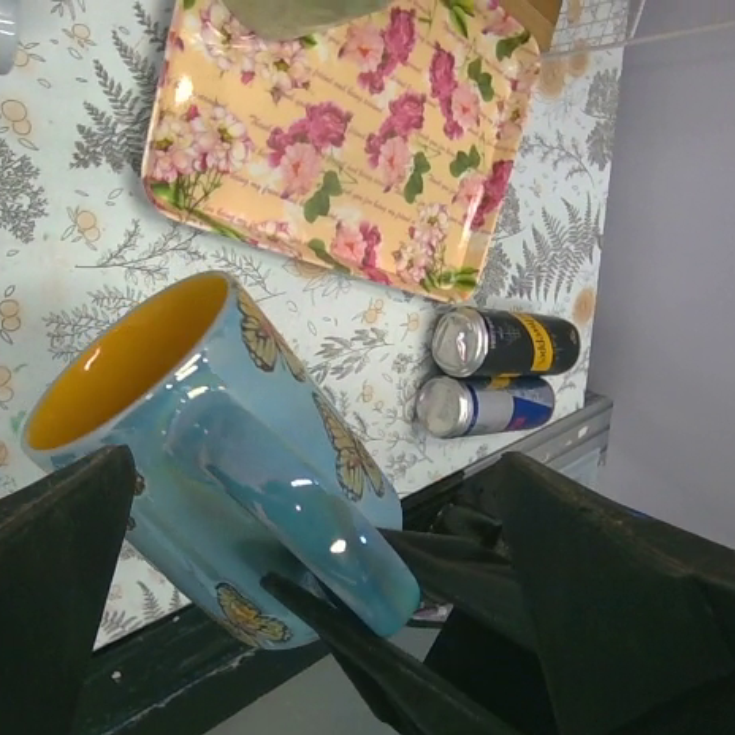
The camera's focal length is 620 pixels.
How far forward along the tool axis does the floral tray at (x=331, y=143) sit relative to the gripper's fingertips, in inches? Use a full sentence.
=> Along the gripper's pointing direction, the floral tray at (x=331, y=143) lies ahead of the fingertips by 11.7 inches.
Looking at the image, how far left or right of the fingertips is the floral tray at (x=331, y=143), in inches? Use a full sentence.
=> The left/right gap between the gripper fingers and the floral tray at (x=331, y=143) measures 0.3 inches to the right.
